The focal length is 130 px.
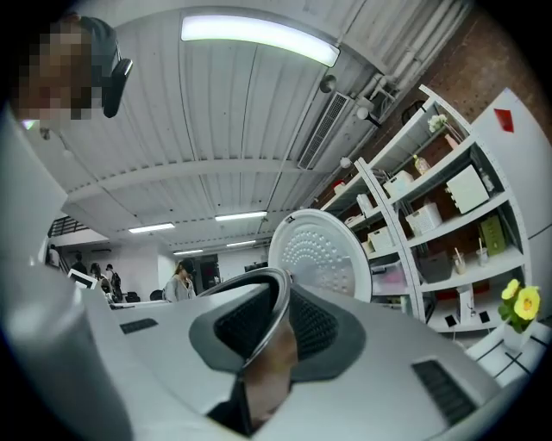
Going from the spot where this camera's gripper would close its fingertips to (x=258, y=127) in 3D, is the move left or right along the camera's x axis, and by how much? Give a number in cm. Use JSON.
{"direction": "left", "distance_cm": 26.7}

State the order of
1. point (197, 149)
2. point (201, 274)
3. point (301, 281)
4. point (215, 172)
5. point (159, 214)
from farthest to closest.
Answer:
point (201, 274) → point (159, 214) → point (215, 172) → point (197, 149) → point (301, 281)

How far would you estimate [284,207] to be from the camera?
12.685 ft

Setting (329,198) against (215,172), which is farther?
(329,198)

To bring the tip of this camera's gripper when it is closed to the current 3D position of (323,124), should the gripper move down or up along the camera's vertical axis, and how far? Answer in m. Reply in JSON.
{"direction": "up", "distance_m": 1.301}

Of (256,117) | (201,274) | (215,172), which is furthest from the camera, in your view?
(201,274)

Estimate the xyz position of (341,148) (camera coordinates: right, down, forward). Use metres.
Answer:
(0.962, -1.109, 1.722)

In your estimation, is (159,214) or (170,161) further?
(159,214)

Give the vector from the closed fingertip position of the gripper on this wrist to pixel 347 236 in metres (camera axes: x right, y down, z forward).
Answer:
(0.107, -0.030, 0.071)

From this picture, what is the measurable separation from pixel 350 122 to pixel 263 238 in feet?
15.08

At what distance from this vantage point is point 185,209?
2.71 meters

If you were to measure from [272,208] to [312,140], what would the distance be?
2375 mm

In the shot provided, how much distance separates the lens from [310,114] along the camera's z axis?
1459 millimetres

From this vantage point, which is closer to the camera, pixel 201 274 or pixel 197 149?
pixel 197 149

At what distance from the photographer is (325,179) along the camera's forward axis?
8.062 ft

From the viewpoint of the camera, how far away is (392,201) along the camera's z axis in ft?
3.13

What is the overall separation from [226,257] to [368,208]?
5207 mm

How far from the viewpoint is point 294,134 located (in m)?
1.48

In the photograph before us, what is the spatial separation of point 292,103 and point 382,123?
4.155 feet

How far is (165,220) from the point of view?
281.9cm

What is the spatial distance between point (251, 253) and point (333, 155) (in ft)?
15.89

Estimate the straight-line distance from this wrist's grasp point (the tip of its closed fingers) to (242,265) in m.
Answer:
5.61

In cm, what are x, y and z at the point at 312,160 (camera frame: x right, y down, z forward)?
(53.0, -95.1, 190.0)

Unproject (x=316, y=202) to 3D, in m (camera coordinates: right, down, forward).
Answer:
(0.749, -0.367, 2.544)

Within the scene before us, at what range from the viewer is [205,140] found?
4.804ft

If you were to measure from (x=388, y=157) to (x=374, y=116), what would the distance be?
78.3 cm

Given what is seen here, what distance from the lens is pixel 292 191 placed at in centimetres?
318.0
